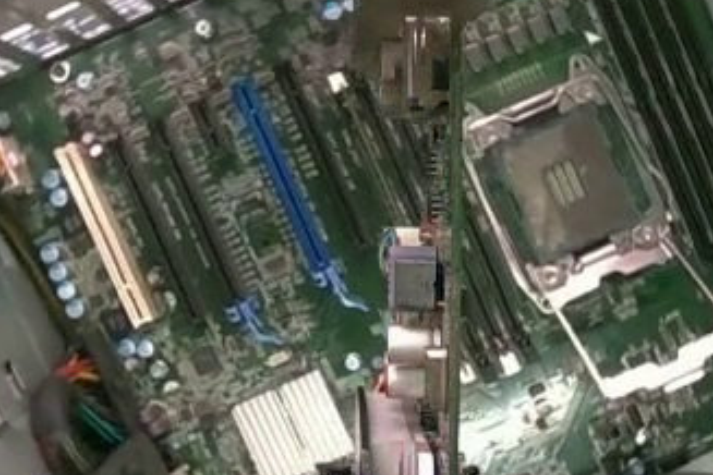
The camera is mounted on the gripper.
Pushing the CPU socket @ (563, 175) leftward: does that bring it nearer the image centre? yes
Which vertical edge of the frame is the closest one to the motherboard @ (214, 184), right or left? left
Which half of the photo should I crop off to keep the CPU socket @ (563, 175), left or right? left
